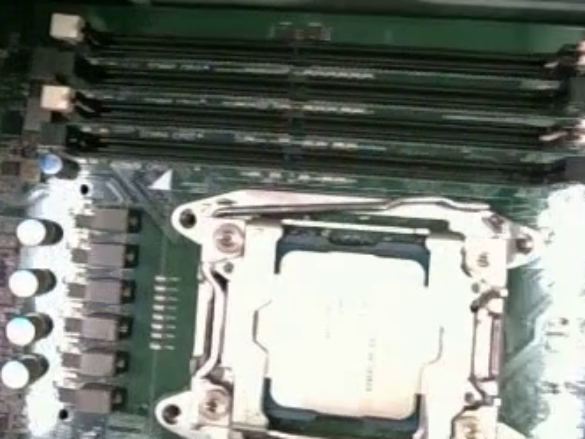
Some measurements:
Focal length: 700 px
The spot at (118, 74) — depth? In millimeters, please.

About 201 millimeters.

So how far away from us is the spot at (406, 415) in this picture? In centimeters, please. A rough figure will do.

Looks like 19 centimeters.

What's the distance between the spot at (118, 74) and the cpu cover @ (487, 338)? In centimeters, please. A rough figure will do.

I get 13 centimeters.

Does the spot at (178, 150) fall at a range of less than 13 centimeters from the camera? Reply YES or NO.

NO.

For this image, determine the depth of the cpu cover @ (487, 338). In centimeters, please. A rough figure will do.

The cpu cover @ (487, 338) sits about 19 centimeters away.

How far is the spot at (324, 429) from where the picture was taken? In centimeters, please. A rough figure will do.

The camera is 19 centimeters from the spot at (324, 429).

